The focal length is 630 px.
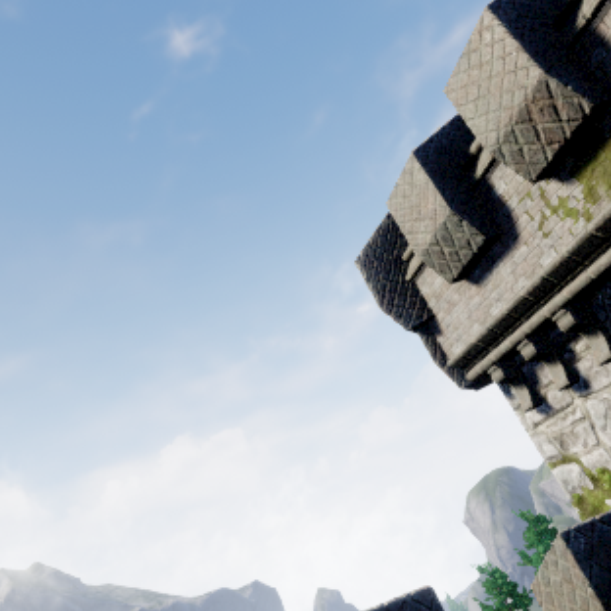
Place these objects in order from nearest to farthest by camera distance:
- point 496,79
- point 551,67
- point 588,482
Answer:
point 551,67
point 496,79
point 588,482

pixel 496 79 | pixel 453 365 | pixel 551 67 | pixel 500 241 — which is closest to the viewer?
pixel 551 67

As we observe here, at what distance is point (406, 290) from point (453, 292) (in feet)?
3.95

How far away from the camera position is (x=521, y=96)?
8.02 m

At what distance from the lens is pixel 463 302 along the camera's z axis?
1121 cm

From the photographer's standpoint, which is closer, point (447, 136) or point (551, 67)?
point (551, 67)

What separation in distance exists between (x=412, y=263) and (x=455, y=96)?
12.5ft

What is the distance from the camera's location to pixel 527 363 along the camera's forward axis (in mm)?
11025

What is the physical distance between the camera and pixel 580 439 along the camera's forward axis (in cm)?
1050

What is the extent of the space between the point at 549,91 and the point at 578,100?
1.09 feet

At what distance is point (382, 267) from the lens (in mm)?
12690

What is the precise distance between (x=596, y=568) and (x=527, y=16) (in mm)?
6362

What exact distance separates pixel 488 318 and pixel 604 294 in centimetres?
184

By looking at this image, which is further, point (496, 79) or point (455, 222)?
point (455, 222)

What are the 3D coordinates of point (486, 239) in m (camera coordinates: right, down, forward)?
(2.47, -0.96, 9.80)

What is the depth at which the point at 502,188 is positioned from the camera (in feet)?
31.4

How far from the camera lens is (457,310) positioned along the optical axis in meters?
11.4

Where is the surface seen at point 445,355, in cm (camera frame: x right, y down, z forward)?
(237, 89, 1215)

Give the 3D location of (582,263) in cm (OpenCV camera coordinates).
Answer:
(337, -55, 888)

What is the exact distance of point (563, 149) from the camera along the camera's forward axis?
321 inches

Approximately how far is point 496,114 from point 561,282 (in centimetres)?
246

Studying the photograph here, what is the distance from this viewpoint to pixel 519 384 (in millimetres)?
11179

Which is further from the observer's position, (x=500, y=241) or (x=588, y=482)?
(x=588, y=482)
